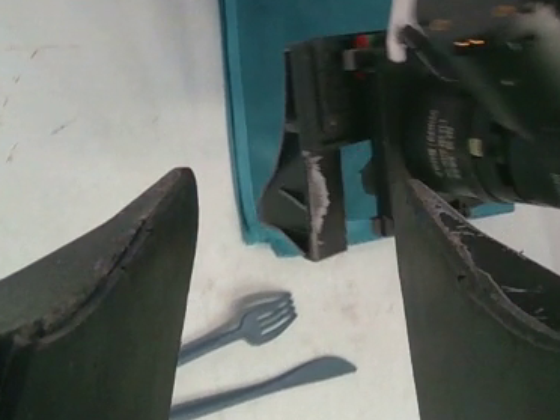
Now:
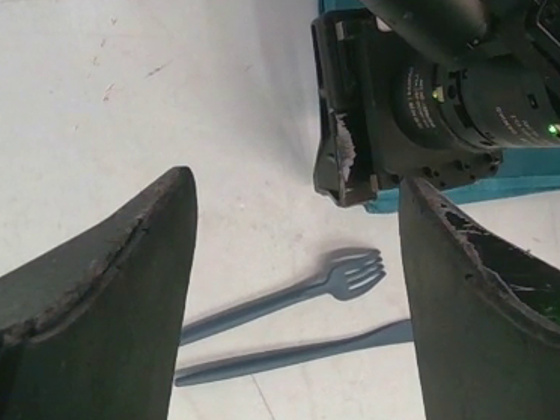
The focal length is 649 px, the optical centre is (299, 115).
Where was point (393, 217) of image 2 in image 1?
[302, 259]
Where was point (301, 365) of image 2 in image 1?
[218, 413]
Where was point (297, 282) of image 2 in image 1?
[210, 330]
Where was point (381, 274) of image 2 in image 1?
[293, 316]
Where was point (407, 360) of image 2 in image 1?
[321, 398]
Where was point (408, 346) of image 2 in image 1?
[322, 385]
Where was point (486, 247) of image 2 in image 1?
on the gripper
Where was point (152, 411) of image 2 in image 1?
on the gripper
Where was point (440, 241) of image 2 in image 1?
on the gripper
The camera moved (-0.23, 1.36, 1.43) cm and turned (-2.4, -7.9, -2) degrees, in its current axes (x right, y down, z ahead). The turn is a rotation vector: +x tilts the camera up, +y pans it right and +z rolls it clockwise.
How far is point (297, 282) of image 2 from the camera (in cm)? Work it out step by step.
Match in image 1: (210, 330)
Lens distortion: small
Without the rotation = (210, 330) rotated by (2.4, 7.9, 2) degrees = (294, 297)
Disparity in y = 297 - 282 = 15 px
Pixels from centre = 297 - 115 = 182 px
Depth = (focal length * move down - pixels from centre * move ahead) / disparity = (649 * 1.36 - 182 * 1.43) / 15 = (882.64 - 260.26) / 15 = 622.38 / 15 = 41.5 cm
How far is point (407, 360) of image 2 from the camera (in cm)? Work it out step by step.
Match in image 1: (321, 398)
Lens distortion: small
Without the rotation = (321, 398) rotated by (2.4, 7.9, 2) degrees = (401, 372)
Disparity in y = 372 - 360 = 12 px
Pixels from centre = 372 - 115 = 257 px
Depth = (focal length * move down - pixels from centre * move ahead) / disparity = (649 * 1.36 - 257 * 1.43) / 12 = (882.64 - 367.51) / 12 = 515.13 / 12 = 42.9 cm
